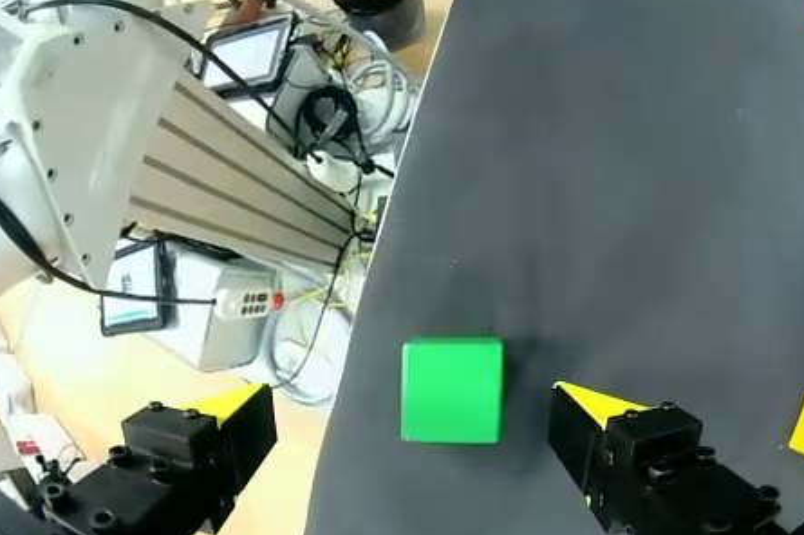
lens-to-loose green cube distance:
10.3 cm
the loose green cube grip opening:
2.9 cm
